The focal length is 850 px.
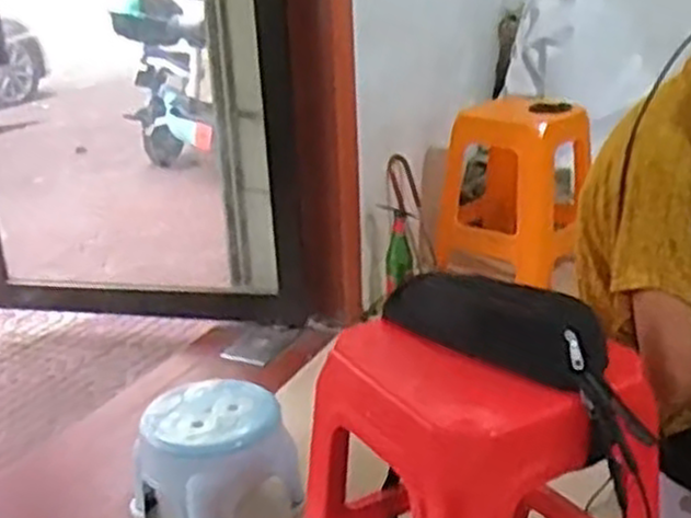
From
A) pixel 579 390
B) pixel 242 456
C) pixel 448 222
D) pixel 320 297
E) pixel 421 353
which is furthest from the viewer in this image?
pixel 448 222

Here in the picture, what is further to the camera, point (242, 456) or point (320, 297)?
point (320, 297)

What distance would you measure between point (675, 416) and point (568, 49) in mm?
1769

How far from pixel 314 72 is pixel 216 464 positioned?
92.6 cm

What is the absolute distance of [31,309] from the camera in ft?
7.00

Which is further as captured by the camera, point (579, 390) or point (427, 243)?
point (427, 243)

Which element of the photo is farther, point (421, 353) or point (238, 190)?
point (238, 190)

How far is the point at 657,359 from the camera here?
0.99 m

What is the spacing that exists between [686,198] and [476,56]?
1795 mm

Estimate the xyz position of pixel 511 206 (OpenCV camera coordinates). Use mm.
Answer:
(433, -136, 2201)

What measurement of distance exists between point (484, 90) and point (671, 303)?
1.88 metres

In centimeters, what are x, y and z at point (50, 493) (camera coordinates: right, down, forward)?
(-51.5, 41.0, 147.0)

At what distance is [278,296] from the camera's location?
80.18 inches

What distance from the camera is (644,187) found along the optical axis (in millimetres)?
999

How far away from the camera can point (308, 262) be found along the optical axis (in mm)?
1998

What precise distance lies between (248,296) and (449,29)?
1.05 metres

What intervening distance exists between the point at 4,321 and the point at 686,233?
1.68m

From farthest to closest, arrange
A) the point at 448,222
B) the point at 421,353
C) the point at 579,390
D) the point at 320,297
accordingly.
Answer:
the point at 448,222 → the point at 320,297 → the point at 421,353 → the point at 579,390

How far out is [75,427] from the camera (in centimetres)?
169.1

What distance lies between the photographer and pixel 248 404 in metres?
1.37

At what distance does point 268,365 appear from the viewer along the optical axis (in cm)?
179.7

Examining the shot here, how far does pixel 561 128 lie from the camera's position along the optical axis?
2.12m

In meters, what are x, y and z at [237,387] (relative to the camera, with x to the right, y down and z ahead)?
(-0.179, 0.212, 1.390)
